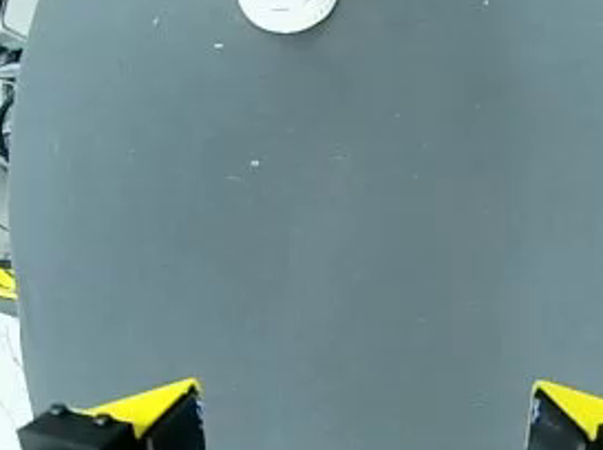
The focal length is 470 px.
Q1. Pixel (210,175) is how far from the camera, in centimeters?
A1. 34.0 centimeters

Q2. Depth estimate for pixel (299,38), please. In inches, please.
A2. 13.0 inches

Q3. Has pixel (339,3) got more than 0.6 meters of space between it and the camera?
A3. No

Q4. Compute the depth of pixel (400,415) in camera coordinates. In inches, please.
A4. 12.7 inches

